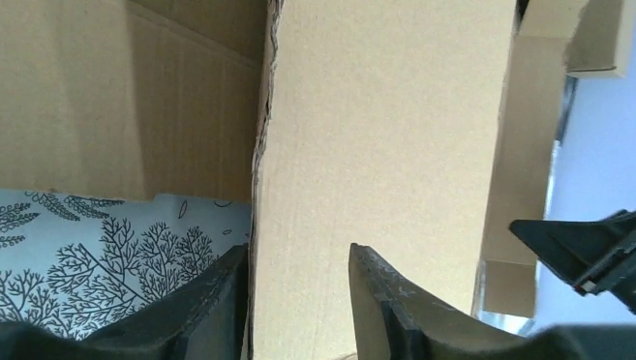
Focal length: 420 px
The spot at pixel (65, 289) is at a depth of 130 mm.
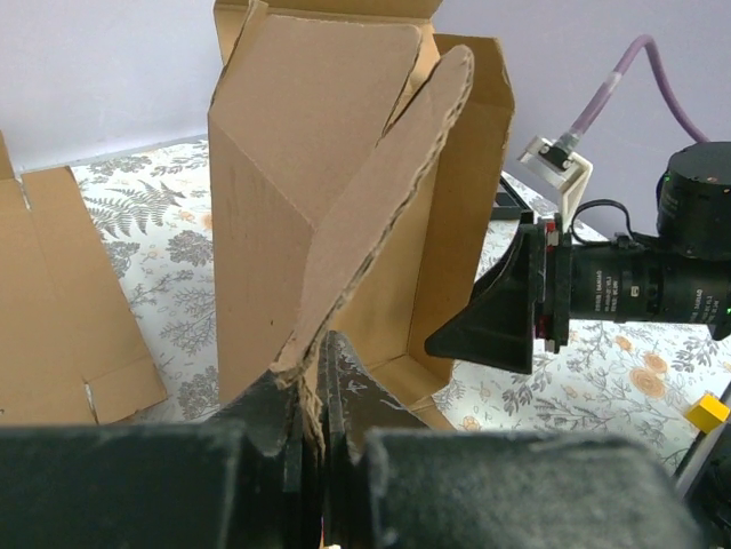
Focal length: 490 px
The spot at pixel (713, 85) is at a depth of 650 mm.
